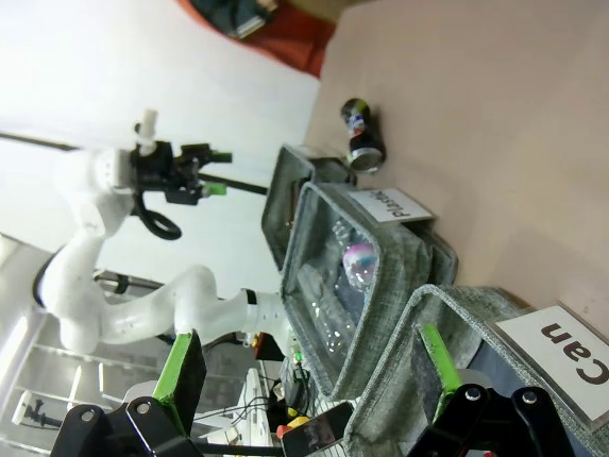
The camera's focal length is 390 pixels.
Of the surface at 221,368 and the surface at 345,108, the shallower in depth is the surface at 345,108.
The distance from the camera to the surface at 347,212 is 18 in.
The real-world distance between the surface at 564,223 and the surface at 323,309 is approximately 15 in.
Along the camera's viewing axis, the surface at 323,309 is 22 in out.
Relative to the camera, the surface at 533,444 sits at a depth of 3 in.
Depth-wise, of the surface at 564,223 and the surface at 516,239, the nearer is the surface at 564,223.
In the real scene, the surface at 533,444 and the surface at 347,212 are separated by 15 in, point to point.
